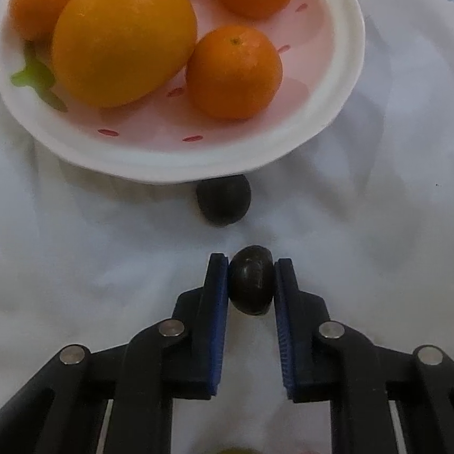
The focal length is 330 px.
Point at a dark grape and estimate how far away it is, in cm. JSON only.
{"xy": [251, 279], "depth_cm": 10.6}
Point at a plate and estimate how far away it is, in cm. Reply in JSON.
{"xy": [345, 68], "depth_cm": 15.0}
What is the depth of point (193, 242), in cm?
13.8
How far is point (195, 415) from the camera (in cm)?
11.5
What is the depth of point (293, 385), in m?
0.062
